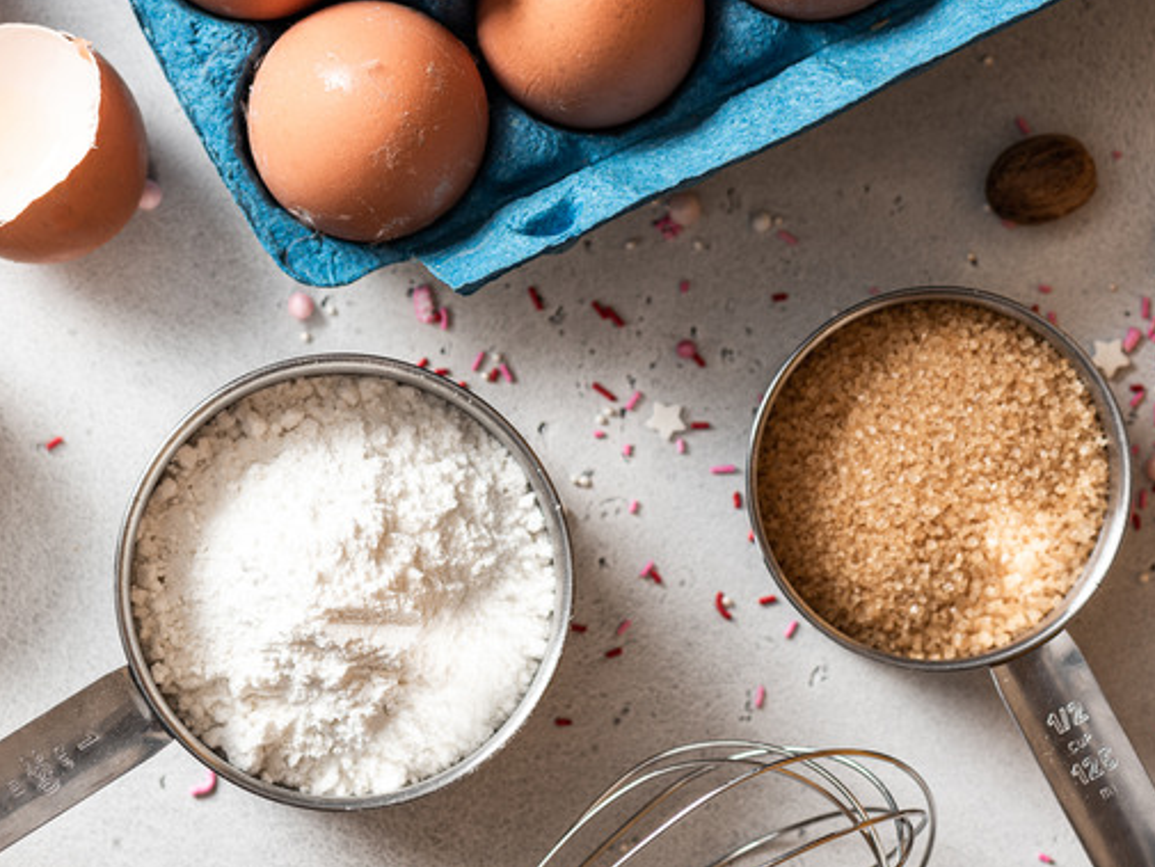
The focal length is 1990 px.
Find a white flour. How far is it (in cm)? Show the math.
Position in the image: (344, 586)
Edges: (142, 527), (545, 646)
Apparent span = sqrt((545 - 142)^2 + (646 - 527)^2) = 420 px
True span ≈ 7.8 cm
Distance = focal length * true span / apparent span = 1990 * 7.8 / 420 = 37.0 cm
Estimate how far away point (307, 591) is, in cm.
35.6
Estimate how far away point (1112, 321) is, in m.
0.401
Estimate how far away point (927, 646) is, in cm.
38.1
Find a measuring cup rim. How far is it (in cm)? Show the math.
Position in the image: (467, 412)
Edges: (156, 714), (513, 431)
Apparent span = sqrt((513 - 156)^2 + (714 - 431)^2) = 456 px
True span ≈ 8.4 cm
Distance = focal length * true span / apparent span = 1990 * 8.4 / 456 = 36.7 cm
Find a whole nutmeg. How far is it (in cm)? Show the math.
Position in the image: (1041, 179)
Edges: (989, 197), (1092, 161)
Apparent span = sqrt((1092 - 989)^2 + (197 - 161)^2) = 109 px
True span ≈ 2.1 cm
Distance = focal length * true span / apparent span = 1990 * 2.1 / 109 = 38.3 cm
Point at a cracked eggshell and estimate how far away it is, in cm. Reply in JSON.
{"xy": [21, 142], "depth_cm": 38.1}
